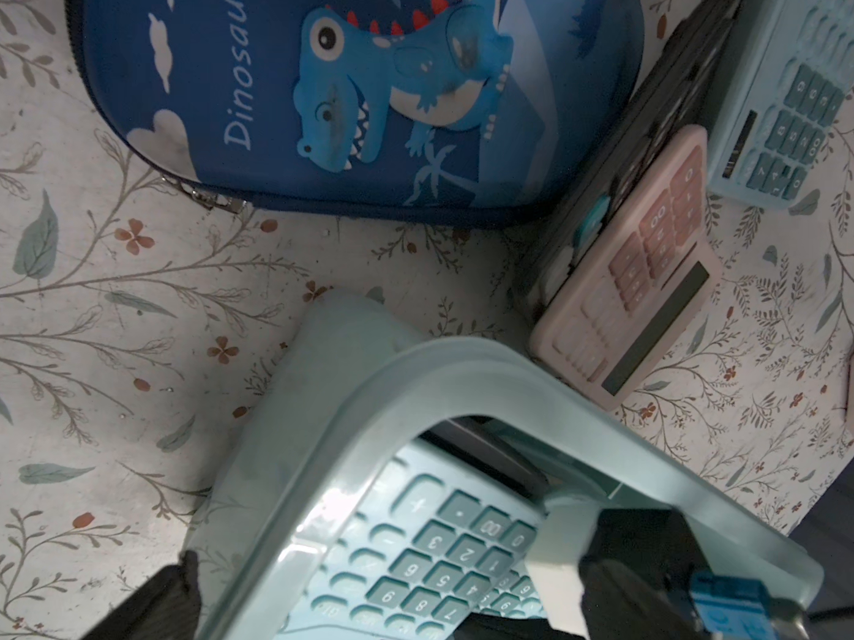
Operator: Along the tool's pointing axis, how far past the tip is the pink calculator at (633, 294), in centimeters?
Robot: 15.6 cm.
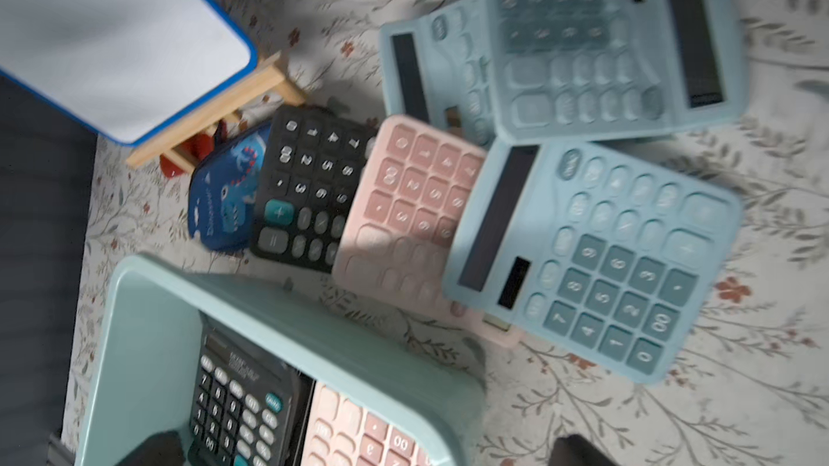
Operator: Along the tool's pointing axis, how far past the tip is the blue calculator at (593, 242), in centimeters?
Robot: 15.7 cm.
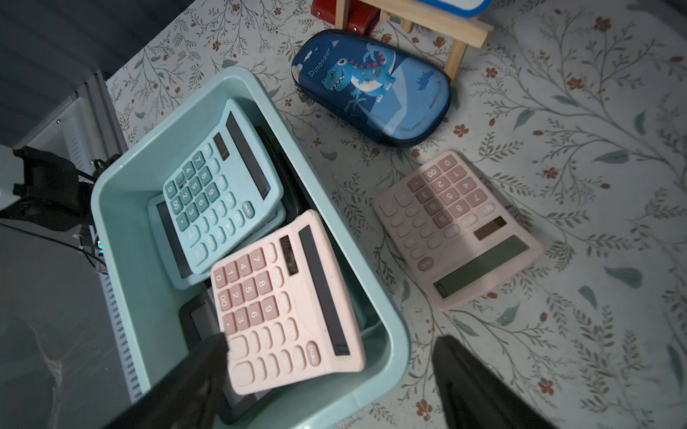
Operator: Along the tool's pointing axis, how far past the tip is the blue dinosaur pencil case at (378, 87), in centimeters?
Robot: 27.9 cm.
